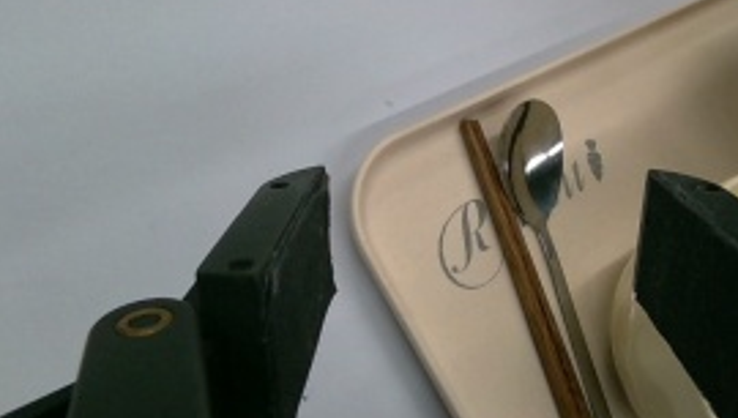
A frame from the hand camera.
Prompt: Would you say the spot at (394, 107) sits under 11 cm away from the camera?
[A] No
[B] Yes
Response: [A] No

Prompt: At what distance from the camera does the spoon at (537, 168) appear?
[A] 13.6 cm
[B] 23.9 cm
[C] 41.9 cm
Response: [B] 23.9 cm

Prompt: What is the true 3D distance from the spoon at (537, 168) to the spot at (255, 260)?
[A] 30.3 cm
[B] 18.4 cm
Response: [B] 18.4 cm

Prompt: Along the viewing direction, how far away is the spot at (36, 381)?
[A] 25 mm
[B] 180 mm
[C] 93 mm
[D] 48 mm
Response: [B] 180 mm

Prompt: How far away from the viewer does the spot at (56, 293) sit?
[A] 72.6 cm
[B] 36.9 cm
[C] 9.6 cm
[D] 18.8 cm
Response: [D] 18.8 cm

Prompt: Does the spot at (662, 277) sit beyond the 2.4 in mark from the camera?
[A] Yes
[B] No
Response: [A] Yes

